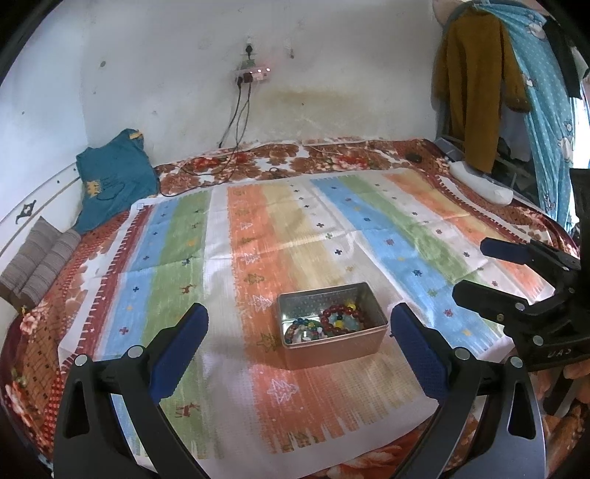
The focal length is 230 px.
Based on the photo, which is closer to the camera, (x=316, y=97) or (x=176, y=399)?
(x=176, y=399)

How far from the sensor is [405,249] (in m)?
0.505

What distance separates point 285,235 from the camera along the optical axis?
55.4 cm

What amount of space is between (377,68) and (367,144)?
470mm

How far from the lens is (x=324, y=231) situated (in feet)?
1.842

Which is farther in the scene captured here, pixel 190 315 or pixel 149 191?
pixel 149 191

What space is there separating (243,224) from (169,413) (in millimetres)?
482

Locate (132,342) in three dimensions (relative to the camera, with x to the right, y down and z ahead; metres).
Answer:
(-0.288, 0.171, 0.287)

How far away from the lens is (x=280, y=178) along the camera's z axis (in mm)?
878

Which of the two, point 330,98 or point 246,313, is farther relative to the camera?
point 330,98

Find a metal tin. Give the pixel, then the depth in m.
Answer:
(332, 344), 0.259 m

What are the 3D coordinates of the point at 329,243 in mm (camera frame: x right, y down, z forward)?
(70, 1, 521)

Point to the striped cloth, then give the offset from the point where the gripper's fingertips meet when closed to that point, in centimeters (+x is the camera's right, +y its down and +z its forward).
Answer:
(257, 240), offset (-9.8, -4.2, 41.0)

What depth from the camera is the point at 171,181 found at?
2.774 ft

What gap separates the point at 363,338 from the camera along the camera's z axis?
266mm

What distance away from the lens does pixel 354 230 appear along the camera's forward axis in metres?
0.564

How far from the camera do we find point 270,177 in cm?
88.1

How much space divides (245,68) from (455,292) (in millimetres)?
1120

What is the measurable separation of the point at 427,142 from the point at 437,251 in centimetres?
95.2
